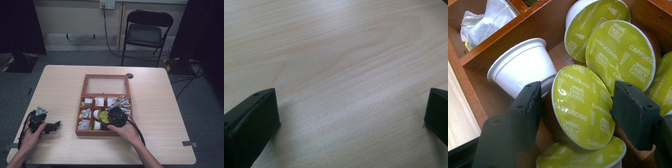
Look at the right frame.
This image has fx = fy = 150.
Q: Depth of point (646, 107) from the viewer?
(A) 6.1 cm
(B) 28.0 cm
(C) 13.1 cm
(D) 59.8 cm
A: A
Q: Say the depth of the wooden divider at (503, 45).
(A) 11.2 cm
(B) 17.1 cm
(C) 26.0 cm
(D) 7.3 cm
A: A
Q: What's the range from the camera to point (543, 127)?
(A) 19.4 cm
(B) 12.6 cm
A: B
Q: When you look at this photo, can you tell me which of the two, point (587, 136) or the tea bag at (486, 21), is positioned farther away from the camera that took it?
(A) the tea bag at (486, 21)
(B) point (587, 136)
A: A
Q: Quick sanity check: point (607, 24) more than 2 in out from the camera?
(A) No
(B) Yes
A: B
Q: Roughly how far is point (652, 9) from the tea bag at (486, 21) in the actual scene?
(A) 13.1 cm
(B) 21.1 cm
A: A
